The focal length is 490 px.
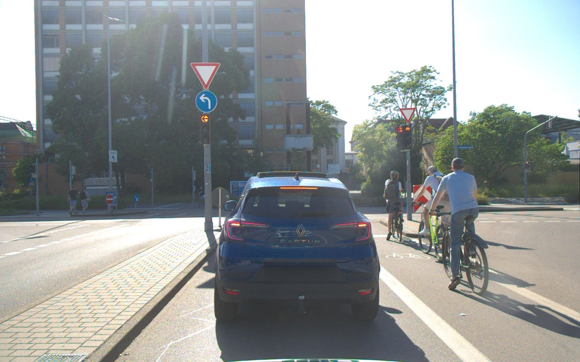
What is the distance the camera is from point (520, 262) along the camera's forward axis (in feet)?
30.2

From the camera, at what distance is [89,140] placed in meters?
54.6

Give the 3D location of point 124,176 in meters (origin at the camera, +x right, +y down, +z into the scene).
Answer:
(-19.45, -0.18, 55.74)

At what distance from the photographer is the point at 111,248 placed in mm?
11249

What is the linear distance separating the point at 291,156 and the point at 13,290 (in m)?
60.7

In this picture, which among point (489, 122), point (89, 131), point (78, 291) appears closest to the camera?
point (78, 291)

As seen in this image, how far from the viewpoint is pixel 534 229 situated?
47.8ft

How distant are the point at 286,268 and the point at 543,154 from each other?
46485mm

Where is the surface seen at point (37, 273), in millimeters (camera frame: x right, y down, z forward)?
(-4386, 1557, 8321)

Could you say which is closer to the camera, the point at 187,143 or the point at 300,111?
the point at 187,143

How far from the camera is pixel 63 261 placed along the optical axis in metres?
9.64

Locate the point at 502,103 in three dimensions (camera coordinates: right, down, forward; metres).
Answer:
(20.32, -6.98, 47.69)

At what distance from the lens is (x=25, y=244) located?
1322 centimetres

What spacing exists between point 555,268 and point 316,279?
19.2 feet

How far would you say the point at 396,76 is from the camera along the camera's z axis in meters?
66.9

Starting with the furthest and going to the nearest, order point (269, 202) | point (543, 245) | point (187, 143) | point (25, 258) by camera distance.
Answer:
point (187, 143), point (543, 245), point (25, 258), point (269, 202)

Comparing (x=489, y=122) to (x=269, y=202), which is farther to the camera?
(x=489, y=122)

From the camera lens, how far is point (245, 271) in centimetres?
482

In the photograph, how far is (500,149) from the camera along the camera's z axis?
43.9 metres

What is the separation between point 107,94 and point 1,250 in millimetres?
40582

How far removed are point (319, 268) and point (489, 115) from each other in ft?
145

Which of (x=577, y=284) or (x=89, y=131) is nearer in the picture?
(x=577, y=284)

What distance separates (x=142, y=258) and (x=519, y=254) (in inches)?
298
